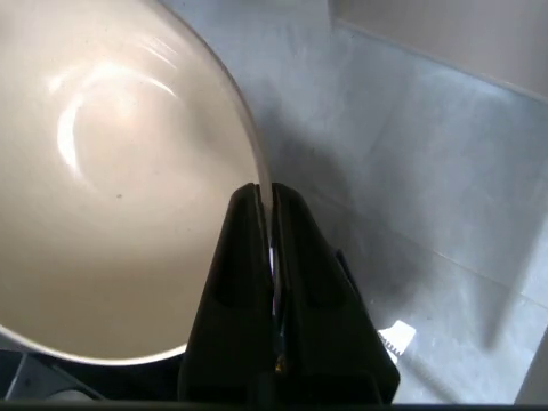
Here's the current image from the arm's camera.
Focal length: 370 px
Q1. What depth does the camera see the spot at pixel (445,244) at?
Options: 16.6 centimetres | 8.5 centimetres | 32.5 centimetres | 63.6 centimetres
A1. 63.6 centimetres

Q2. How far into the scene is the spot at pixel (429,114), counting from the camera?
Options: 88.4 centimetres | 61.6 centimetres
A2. 61.6 centimetres

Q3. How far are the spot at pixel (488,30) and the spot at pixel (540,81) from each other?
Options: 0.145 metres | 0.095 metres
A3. 0.095 metres

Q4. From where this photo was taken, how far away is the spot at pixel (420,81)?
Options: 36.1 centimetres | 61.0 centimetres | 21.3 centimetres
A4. 61.0 centimetres

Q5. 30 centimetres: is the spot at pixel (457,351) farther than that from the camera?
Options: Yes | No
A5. Yes

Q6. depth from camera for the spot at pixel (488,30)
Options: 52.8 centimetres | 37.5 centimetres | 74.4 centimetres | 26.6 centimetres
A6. 52.8 centimetres

